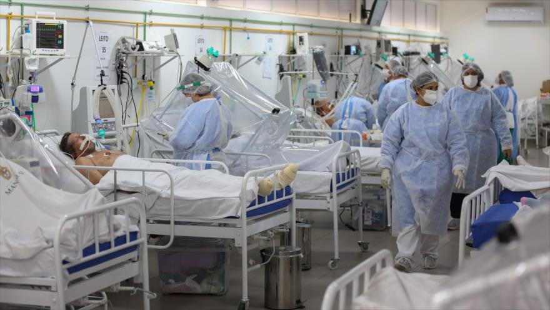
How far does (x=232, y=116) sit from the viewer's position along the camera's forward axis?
7.06 meters

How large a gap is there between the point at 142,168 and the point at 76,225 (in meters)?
1.14

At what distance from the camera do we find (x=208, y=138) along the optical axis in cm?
612

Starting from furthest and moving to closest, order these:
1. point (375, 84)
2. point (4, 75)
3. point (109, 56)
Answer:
point (375, 84) → point (109, 56) → point (4, 75)

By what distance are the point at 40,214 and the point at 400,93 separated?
6012 millimetres

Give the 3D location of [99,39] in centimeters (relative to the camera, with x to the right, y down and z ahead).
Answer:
(-172, -112, 703)

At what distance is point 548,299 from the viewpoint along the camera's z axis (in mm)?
2143

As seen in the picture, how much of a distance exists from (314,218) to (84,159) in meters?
3.65

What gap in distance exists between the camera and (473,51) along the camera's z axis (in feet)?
56.7

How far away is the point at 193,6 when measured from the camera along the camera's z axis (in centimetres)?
834

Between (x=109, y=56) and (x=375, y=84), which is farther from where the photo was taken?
(x=375, y=84)

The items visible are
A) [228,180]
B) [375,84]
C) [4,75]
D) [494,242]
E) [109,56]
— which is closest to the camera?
[494,242]

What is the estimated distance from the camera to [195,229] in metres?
4.88

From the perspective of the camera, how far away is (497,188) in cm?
528

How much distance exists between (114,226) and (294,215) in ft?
6.24

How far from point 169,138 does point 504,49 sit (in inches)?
506

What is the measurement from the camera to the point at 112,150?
579cm

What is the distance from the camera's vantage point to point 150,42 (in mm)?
7566

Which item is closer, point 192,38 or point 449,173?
point 449,173

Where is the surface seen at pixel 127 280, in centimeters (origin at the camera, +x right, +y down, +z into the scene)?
(-117, 100, 571)

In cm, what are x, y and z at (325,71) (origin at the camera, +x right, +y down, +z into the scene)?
(72, -118, 1019)

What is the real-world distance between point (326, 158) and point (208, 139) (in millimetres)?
1106
